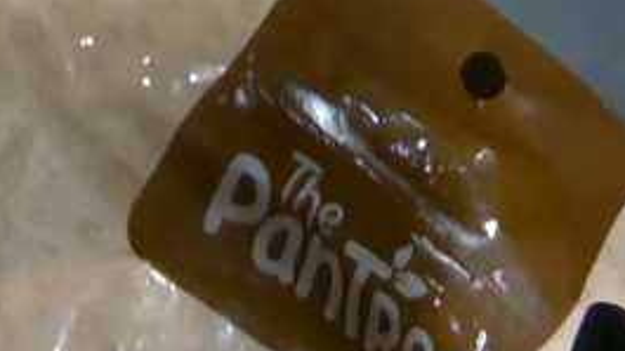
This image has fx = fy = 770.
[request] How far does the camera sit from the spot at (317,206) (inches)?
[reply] 4.6
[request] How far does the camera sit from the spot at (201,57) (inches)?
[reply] 4.2
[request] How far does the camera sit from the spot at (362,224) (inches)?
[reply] 4.7
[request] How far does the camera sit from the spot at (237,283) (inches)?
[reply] 4.4
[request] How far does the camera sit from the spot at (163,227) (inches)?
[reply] 4.2
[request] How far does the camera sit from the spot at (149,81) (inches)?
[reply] 4.1
